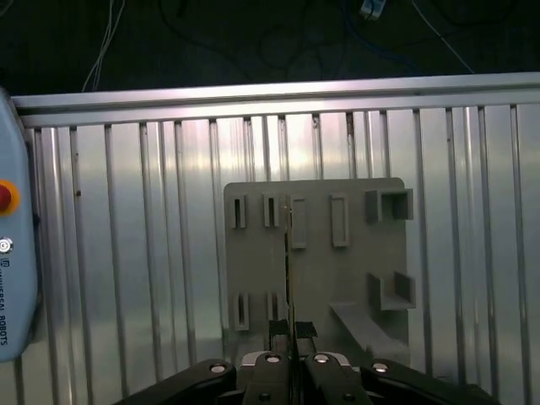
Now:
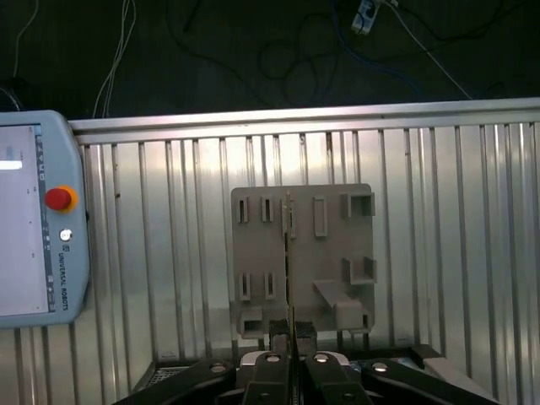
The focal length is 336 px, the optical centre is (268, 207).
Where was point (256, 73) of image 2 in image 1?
[256, 62]
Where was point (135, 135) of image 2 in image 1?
[100, 115]
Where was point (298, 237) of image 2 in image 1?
[310, 247]
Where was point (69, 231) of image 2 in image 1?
[9, 240]
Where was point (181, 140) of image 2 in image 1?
[160, 122]
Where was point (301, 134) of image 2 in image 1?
[314, 114]
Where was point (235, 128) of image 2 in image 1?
[229, 107]
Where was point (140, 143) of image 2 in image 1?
[106, 125]
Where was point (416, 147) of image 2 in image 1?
[461, 131]
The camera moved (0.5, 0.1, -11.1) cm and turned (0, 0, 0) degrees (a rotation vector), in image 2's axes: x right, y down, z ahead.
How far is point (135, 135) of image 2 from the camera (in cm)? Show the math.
Match in image 1: (100, 115)
Lens distortion: small
With the camera's turn undone = (100, 115) rotated by (0, 0, 0) degrees = (100, 115)
Shift in x = 100 - 135 = -35 px
Pixels from centre = 100 - 268 = -168 px
Depth = (focal length * move right - pixels from centre * move ahead) / shift = (336 * 0.5 - (-168) * (-11.1)) / (-35) = (168 - 1864.8) / (-35) = -1696.8 / (-35) = 48.5 cm
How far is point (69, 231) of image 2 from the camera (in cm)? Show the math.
Match in image 1: (9, 240)
Lens distortion: small
With the camera's turn undone = (9, 240) rotated by (0, 0, 0) degrees = (9, 240)
Shift in x = 9 - 69 = -60 px
Pixels from centre = 9 - 268 = -259 px
Depth = (focal length * move right - pixels from centre * move ahead) / shift = (336 * 0.5 - (-259) * (-11.1)) / (-60) = (168 - 2874.9) / (-60) = -2706.9 / (-60) = 45.1 cm
